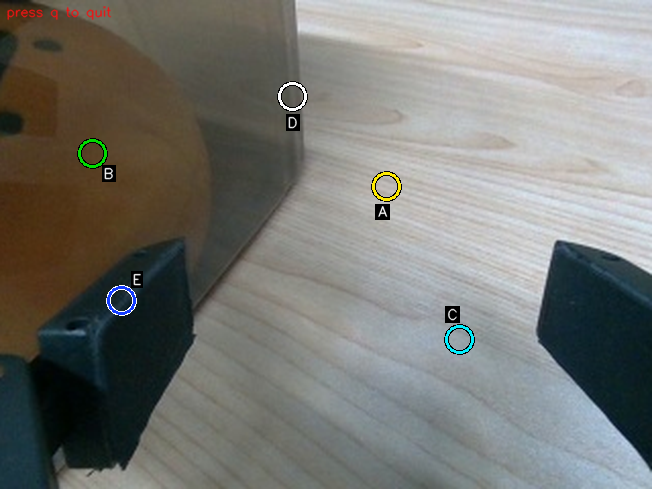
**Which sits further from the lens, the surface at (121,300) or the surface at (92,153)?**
The surface at (92,153).

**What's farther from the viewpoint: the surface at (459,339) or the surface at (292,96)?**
The surface at (292,96).

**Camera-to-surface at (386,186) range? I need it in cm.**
18.2 cm.

